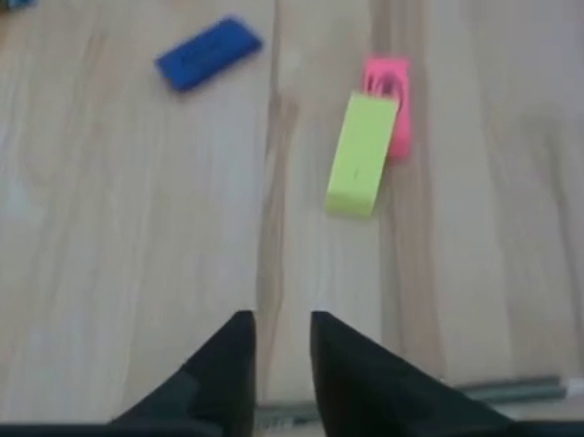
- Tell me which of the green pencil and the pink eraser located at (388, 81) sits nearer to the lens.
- the green pencil
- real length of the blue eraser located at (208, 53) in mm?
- roughly 47 millimetres
